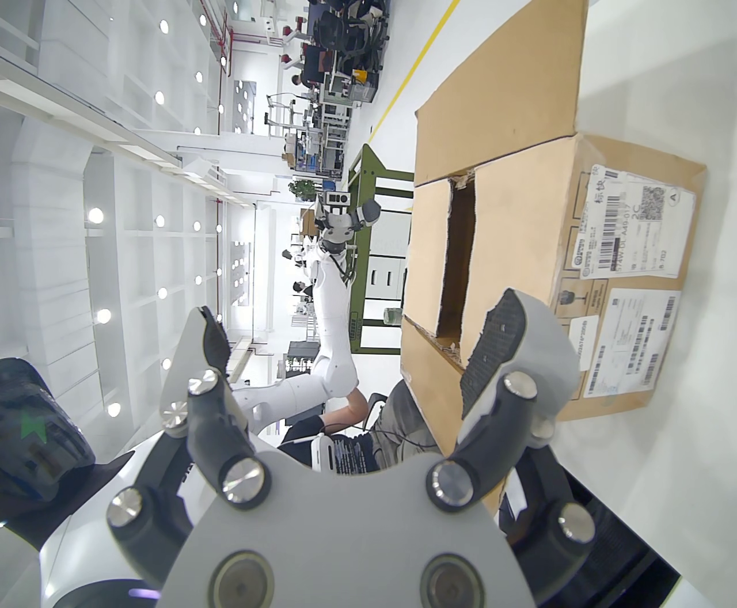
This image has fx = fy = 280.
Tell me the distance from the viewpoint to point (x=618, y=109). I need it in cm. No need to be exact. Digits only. 27
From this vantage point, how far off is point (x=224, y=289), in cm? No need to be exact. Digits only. 704
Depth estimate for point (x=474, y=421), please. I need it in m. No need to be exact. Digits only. 0.08
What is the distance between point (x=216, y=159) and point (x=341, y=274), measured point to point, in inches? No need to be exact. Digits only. 241
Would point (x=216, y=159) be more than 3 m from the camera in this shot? Yep.
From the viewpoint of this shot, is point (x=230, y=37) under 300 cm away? Nope.
